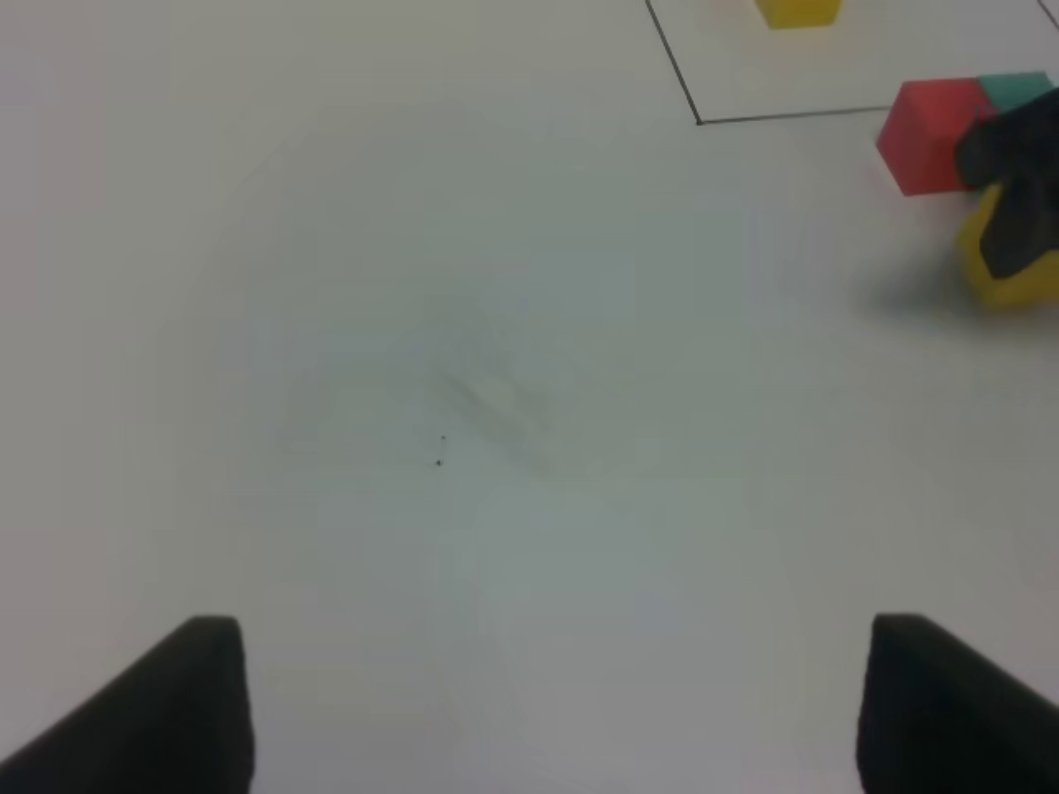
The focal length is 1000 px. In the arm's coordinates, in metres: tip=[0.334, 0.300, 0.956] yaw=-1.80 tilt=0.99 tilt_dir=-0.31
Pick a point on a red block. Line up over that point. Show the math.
Red block: at (930, 134)
Going straight down, the gripper lands: below the picture
Gap right in the picture ≈ 0.207 m
Gap up in the picture ≈ 0.324 m
Picture right, in the arm's axes = (cos(yaw), sin(yaw)) = (cos(-1.80), sin(-1.80)) = (-0.227, -0.974)
Picture up, in the arm's axes = (-sin(yaw), cos(yaw)) = (0.974, -0.227)
Move = gap right · picture right + gap up · picture up = 0.207 · (-0.227, -0.974) + 0.324 · (0.974, -0.227) = (0.269, -0.275) m
New position = tip + move = (0.334, 0.300) + (0.269, -0.275) = (0.603, 0.025) m
Distance to move = √(0.269² + (-0.275)²) = 0.385 m
Lined up to begin with (within 0.02 m)? 0.385 ≥ 0.02, so no
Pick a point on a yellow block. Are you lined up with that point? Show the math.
Yellow block: at (1010, 282)
Going straight down, the gripper lands: below the picture
Gap right in the picture ≈ 0.237 m
Gap up in the picture ≈ 0.253 m
Picture right, in the arm's axes = (cos(yaw), sin(yaw)) = (cos(-1.80), sin(-1.80)) = (-0.227, -0.974)
Picture up, in the arm's axes = (-sin(yaw), cos(yaw)) = (0.974, -0.227)
Move = gap right · picture right + gap up · picture up = 0.237 · (-0.227, -0.974) + 0.253 · (0.974, -0.227) = (0.193, -0.288) m
New position = tip + move = (0.334, 0.300) + (0.193, -0.288) = (0.527, 0.012) m
Distance to move = √(0.193² + (-0.288)²) = 0.347 m
Lined up (within 0.02 m)? 0.347 ≥ 0.02, so no
